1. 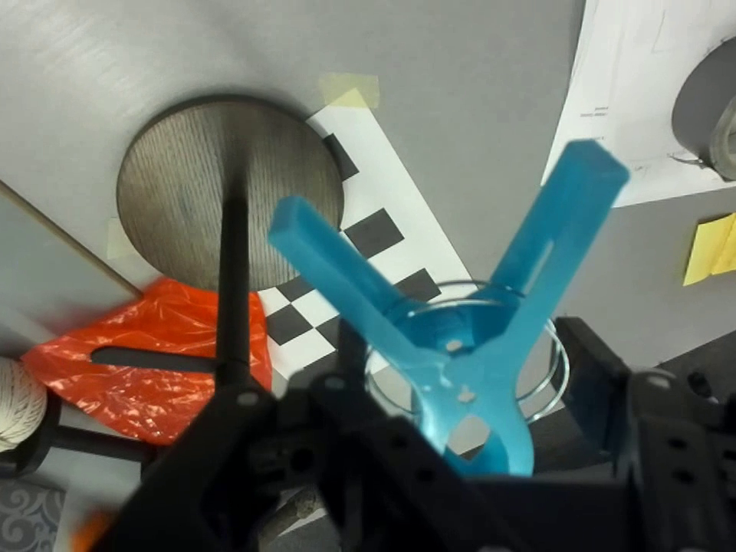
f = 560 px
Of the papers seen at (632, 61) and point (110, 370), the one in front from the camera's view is the papers seen at (632, 61).
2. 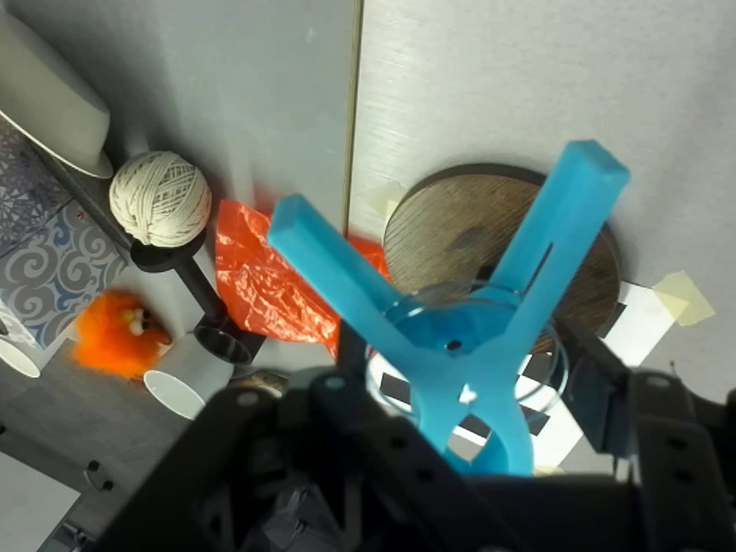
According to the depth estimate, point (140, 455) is 158.4 in from the camera.
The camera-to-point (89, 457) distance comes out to 182.7 in.
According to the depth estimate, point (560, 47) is 11.9 in from the camera.
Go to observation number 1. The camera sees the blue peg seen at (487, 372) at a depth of 6.1 in.
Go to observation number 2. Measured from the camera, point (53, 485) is 185.9 in away.
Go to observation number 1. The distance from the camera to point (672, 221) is 20.8 in.
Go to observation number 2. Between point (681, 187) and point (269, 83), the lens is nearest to point (681, 187).
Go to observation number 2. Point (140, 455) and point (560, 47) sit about 171.2 in from each other.
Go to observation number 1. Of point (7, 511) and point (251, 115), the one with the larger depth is point (7, 511).
